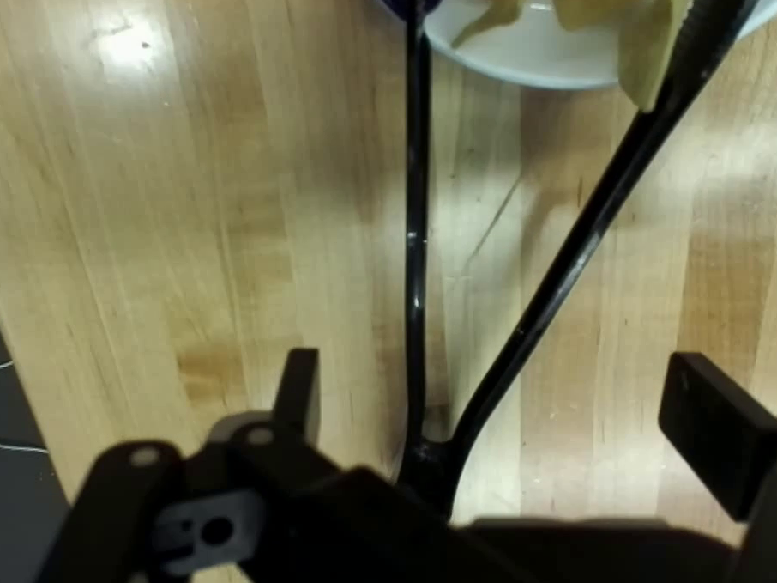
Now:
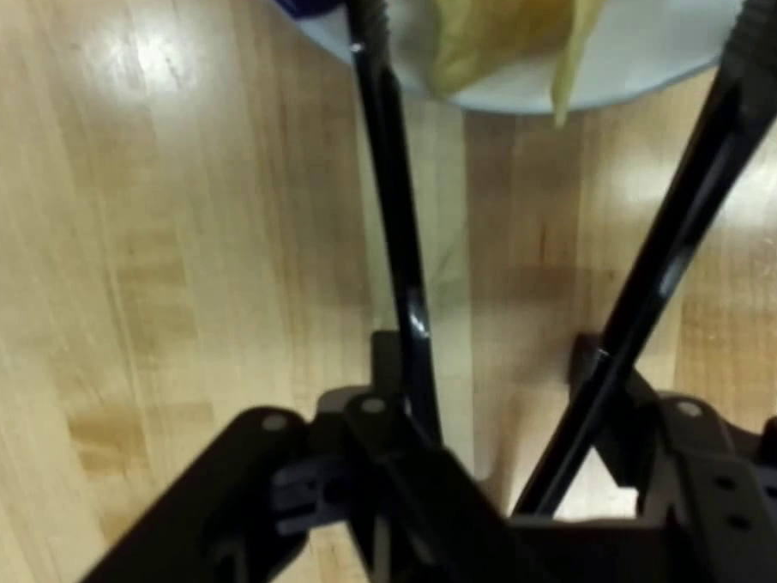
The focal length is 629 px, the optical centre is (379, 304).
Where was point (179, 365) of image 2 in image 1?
[276, 304]
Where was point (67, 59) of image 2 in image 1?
[196, 52]
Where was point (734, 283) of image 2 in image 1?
[730, 220]
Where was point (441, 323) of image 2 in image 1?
[496, 260]
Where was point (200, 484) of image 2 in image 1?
on the gripper
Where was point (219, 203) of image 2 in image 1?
[317, 167]
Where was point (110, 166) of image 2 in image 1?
[227, 139]
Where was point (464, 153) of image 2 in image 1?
[519, 121]
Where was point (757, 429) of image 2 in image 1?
[747, 337]
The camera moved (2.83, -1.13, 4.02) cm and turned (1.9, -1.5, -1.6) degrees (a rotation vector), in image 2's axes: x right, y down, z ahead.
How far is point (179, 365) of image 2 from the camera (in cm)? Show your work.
In image 1: (276, 304)
Lens distortion: small
Without the rotation = (276, 304) rotated by (-1.9, 1.5, 1.6) degrees = (293, 322)
Parallax in x = 293 − 179 = 114 px
Pixels from centre = 293 − 379 = -86 px
Depth = (focal length × move right − pixels from centre × move ahead) ÷ parallax = (629 × 2.83 − (-86) × 4.02) ÷ 114 = (1780.07 − (-345.72)) ÷ 114 = 2125.79 ÷ 114 = 18.6 cm
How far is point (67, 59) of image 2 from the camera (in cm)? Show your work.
In image 1: (196, 52)
Lens distortion: small
Without the rotation = (196, 52) rotated by (-1.9, 1.5, 1.6) degrees = (223, 73)
Parallax in x = 223 − 67 = 156 px
Pixels from centre = 223 − 379 = -156 px
Depth = (focal length × move right − pixels from centre × move ahead) ÷ parallax = (629 × 2.83 − (-156) × 4.02) ÷ 156 = (1780.07 − (-627.12)) ÷ 156 = 2407.19 ÷ 156 = 15.4 cm
